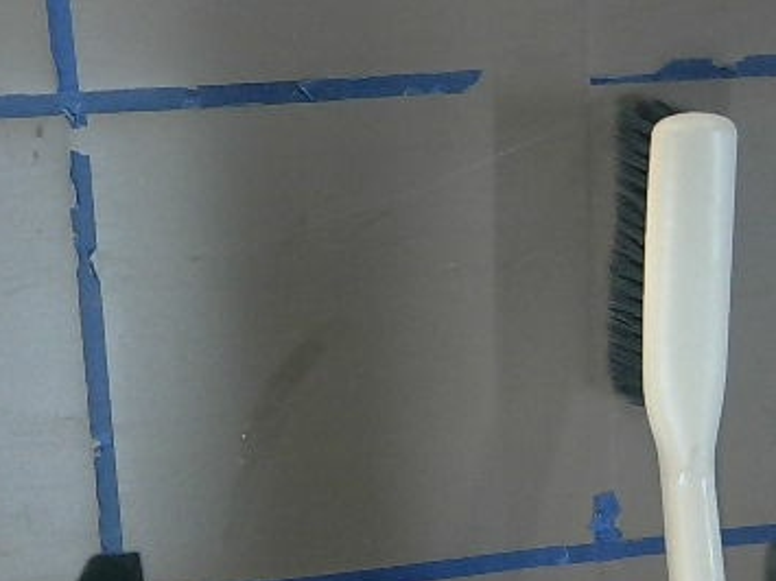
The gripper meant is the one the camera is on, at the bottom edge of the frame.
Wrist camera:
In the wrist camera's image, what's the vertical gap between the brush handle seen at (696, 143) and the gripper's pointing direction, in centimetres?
5.5 cm up

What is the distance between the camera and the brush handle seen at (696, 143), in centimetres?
43.5 cm

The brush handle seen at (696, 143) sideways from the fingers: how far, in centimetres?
12.6 cm to the right

